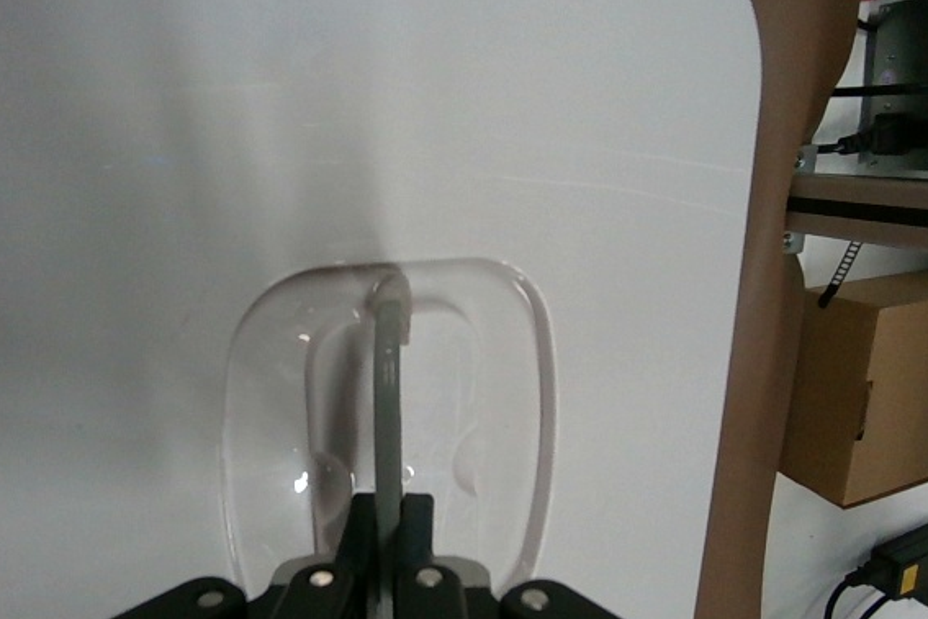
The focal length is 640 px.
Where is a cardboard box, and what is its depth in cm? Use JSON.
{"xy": [868, 431], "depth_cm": 48.6}
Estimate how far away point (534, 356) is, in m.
0.224
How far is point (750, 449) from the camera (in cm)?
51.8
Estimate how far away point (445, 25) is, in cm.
18.3
